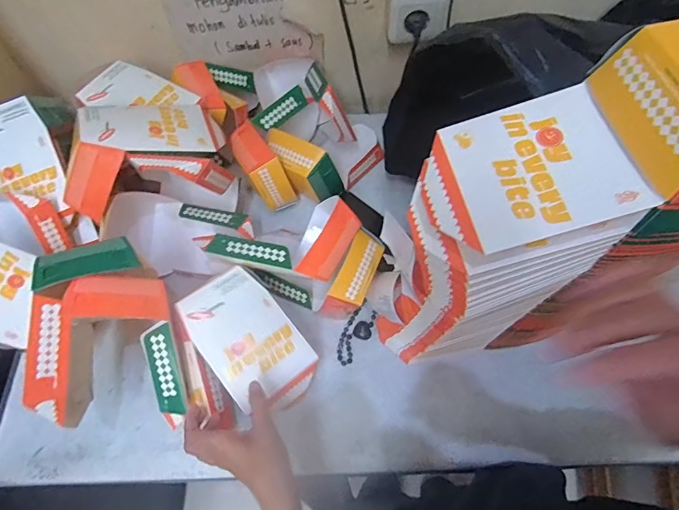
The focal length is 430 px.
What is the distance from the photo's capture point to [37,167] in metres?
0.56

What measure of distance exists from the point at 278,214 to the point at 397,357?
0.990ft

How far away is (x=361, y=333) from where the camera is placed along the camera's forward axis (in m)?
0.61

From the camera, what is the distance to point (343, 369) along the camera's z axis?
59.0cm

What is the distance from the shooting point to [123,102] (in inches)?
24.51

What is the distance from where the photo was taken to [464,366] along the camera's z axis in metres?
0.57

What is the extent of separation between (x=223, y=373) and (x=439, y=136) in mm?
355

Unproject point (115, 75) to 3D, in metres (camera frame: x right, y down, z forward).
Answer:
(-0.340, -0.272, 0.645)

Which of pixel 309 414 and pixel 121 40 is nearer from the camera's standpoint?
pixel 309 414

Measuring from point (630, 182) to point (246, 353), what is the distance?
0.41 metres

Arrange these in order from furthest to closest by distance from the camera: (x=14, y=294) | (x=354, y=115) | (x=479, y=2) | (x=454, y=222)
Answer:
(x=354, y=115) > (x=479, y=2) > (x=14, y=294) > (x=454, y=222)

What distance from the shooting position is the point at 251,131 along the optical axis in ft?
2.08

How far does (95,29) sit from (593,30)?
27.89 inches

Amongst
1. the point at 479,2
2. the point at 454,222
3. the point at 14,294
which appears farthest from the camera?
the point at 479,2

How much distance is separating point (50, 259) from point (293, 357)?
0.28 metres

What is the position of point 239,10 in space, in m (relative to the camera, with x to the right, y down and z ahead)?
(-0.157, -0.384, 0.669)

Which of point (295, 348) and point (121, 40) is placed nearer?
point (295, 348)

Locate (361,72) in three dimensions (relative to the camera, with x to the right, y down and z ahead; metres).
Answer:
(0.040, -0.331, 0.770)

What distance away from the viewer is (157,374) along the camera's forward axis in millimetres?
484

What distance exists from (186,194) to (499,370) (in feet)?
1.68

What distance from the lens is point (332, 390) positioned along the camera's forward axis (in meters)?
0.57

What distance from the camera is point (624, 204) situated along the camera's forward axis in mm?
270
